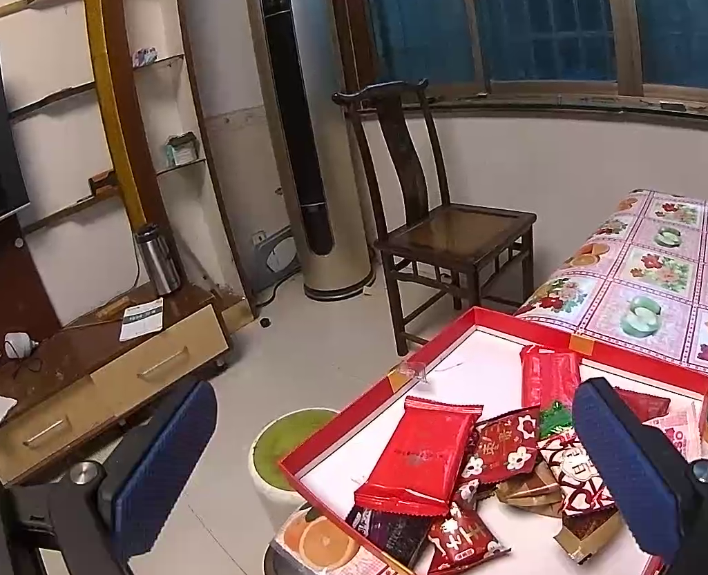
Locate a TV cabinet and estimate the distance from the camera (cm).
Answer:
[74,379], 121.1 cm

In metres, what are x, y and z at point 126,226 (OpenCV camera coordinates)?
(-0.995, -0.244, 1.650)

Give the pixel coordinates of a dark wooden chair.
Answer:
[438, 220]

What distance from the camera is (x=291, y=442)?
86.8 centimetres

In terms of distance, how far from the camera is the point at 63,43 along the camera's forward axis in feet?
3.976

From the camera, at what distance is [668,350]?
336mm

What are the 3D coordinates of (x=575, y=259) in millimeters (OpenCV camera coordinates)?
(304, -36, 530)

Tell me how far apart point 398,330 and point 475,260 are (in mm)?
496

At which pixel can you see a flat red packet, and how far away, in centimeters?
(422, 454), 25.7 centimeters

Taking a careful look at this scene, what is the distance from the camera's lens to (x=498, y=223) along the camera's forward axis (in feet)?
4.407

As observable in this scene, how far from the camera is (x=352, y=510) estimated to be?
26.2 centimetres

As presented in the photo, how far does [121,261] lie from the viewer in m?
1.675

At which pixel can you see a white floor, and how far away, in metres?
(231, 471), 1.229 metres

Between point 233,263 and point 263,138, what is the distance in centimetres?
64.6

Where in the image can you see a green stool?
(280, 446)

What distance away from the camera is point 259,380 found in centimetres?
161.1

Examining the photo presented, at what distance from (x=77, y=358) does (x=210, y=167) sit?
3.153 feet

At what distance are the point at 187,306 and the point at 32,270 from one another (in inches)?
28.26

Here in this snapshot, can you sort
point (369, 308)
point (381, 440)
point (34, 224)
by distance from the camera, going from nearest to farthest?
point (381, 440) → point (34, 224) → point (369, 308)

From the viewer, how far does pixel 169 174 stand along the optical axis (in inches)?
66.95

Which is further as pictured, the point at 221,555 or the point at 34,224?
the point at 34,224

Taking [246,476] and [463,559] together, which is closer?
[463,559]
